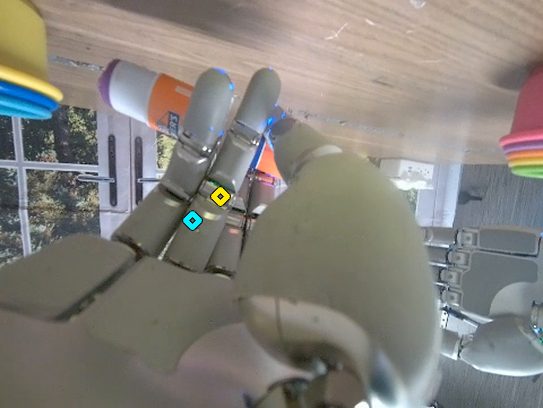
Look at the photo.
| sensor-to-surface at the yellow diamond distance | 10.3 cm |
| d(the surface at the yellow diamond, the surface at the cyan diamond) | 1.4 cm |
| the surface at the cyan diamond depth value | 9.8 cm |
